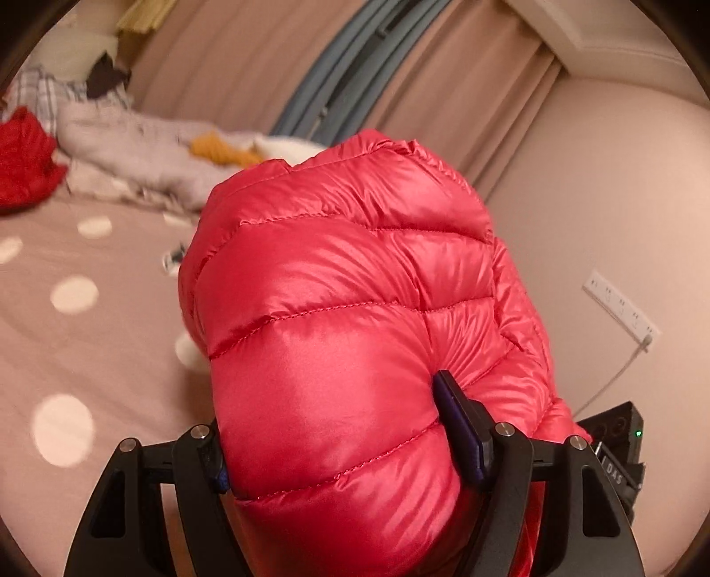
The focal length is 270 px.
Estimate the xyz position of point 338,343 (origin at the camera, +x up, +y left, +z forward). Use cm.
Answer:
(-1.1, 0.5, 8.2)

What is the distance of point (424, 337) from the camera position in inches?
4.23

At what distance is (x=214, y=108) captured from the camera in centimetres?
97.5

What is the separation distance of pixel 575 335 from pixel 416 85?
1.366 meters

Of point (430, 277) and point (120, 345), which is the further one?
point (120, 345)

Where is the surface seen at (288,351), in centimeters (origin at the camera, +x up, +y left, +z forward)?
(-1.3, 1.9, 7.7)

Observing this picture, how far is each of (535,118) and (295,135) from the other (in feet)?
4.949

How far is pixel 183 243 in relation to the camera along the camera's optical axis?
41.8cm

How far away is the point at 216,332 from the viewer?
3.34 inches

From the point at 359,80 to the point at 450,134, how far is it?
56.3 centimetres

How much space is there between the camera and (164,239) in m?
0.394

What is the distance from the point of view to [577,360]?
75.1 cm

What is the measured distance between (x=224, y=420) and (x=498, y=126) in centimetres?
180.5

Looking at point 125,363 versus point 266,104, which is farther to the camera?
point 266,104

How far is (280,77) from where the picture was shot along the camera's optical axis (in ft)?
3.125

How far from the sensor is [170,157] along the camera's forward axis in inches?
22.16

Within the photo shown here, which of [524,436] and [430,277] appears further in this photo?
[430,277]
